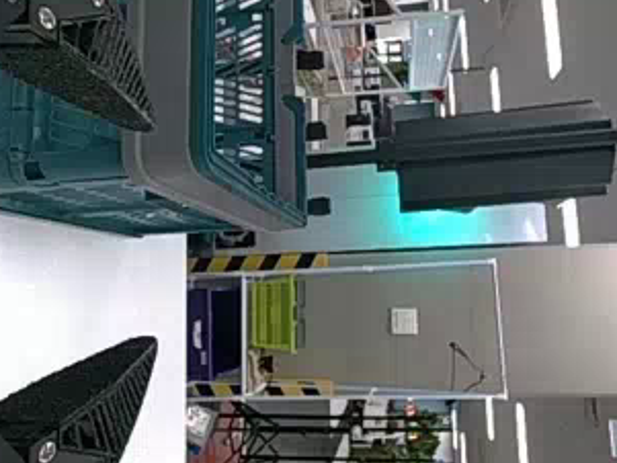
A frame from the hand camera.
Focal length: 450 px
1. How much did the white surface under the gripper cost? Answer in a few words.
Can't tell from the photo.
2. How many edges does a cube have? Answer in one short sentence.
A cube has twelve edges.
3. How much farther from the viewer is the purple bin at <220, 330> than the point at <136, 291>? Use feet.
4.5 feet
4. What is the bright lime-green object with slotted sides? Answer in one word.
Crate
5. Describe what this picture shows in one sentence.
A sideways view of an indoor workspace shows black ribbed gripper fingers near a teal and grey crate over a white surface, with other containers, striped tape and a frame with panels in the background.
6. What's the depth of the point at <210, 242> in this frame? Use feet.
8.4 feet
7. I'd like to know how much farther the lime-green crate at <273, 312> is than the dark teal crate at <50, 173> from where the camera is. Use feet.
5.5 feet
